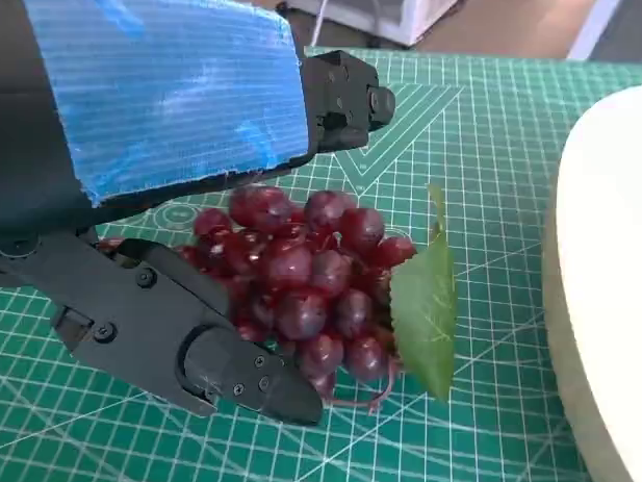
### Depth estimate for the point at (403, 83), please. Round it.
12 inches

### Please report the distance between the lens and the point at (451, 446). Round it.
6 inches

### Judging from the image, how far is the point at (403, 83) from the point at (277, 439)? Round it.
10 inches

